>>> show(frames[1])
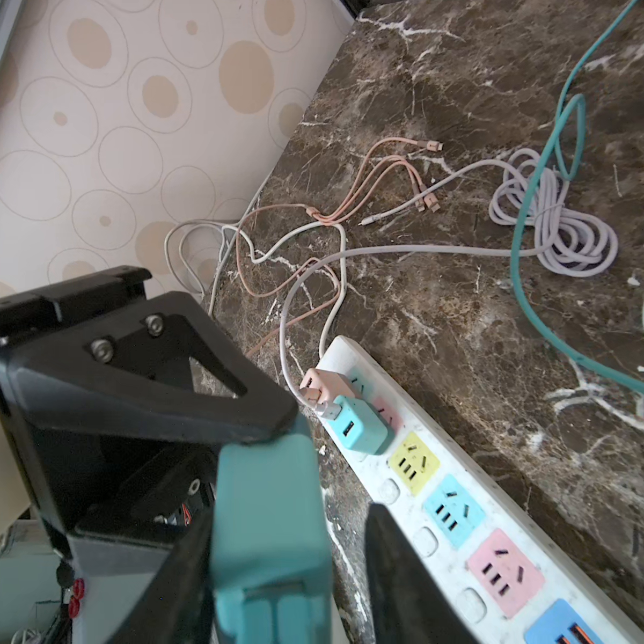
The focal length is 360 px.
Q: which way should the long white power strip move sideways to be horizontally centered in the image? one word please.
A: Left.
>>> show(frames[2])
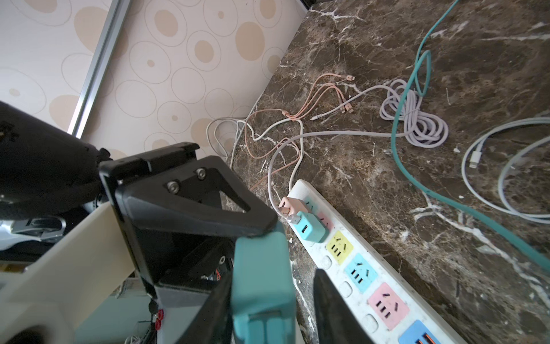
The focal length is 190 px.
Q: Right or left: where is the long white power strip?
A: Right.
